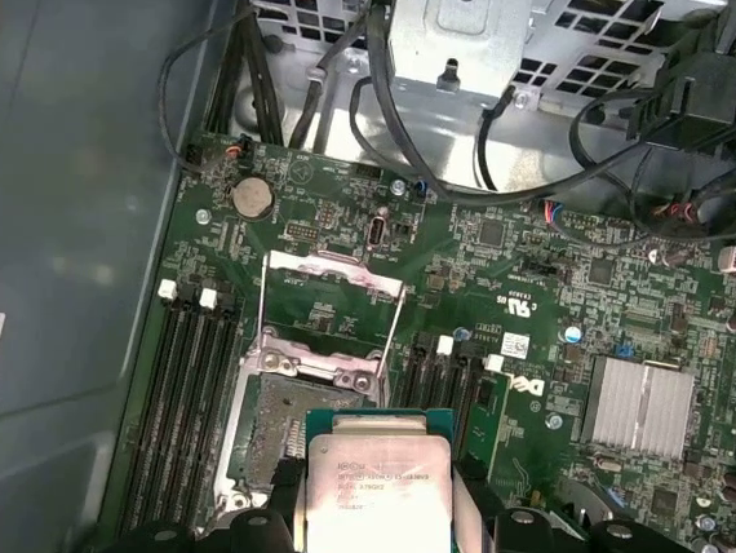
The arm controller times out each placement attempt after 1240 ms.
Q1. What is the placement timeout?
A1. The placement timeout is 1240 ms.

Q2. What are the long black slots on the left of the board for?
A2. Holding memory modules

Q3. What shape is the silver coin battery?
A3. Round and flat

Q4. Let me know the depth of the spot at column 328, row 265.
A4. I'd estimate 10.2 in.

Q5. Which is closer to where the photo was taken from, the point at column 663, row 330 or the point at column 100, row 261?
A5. That would be the point at column 100, row 261.

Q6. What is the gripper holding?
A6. The gripper is holding a computer processor.

